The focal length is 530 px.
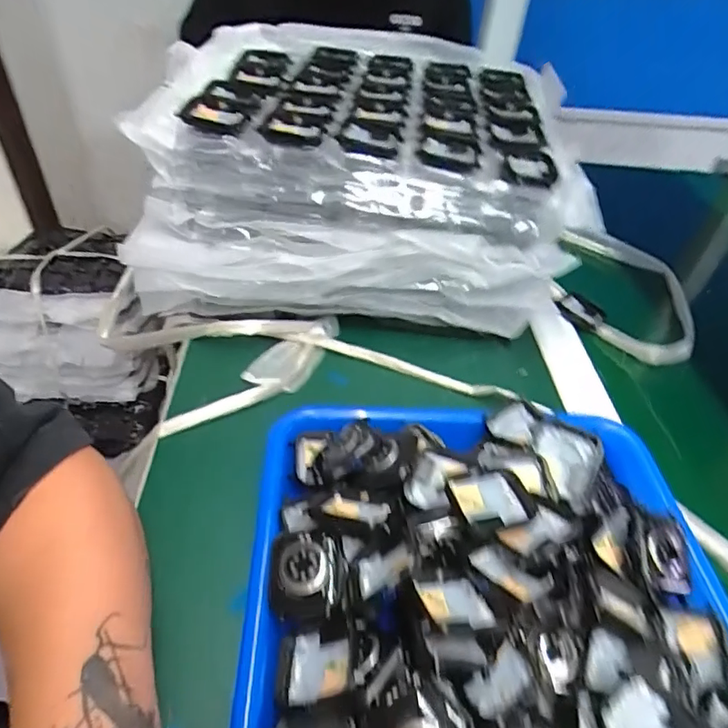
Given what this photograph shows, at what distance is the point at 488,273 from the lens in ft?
1.35

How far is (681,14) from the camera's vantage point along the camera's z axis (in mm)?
946

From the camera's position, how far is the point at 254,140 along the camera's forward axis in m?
0.38

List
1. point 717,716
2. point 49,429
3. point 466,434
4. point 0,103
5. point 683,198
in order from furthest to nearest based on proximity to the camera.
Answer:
point 0,103 → point 683,198 → point 466,434 → point 49,429 → point 717,716

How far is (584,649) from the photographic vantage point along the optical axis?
25.3cm

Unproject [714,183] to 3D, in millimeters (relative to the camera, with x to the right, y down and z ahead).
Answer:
(567, -293, 850)

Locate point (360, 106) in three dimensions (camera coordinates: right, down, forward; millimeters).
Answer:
(-2, -204, 417)

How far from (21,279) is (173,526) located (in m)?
0.76

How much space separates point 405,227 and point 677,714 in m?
0.32

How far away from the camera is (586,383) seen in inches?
28.08

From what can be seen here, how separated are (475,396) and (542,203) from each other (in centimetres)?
15.0

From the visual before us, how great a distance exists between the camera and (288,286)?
16.46 inches

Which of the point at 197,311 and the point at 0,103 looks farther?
the point at 0,103

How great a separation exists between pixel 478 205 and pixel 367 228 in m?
0.08

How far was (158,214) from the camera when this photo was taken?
41.5 centimetres

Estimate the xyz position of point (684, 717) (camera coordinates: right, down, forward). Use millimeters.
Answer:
(133, 147, 219)

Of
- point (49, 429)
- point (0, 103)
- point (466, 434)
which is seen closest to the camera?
point (49, 429)

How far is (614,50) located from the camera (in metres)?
0.92

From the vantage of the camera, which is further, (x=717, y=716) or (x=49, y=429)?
(x=49, y=429)

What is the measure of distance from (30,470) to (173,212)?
226mm

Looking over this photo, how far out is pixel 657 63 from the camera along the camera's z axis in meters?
1.03

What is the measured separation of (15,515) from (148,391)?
2.709 feet
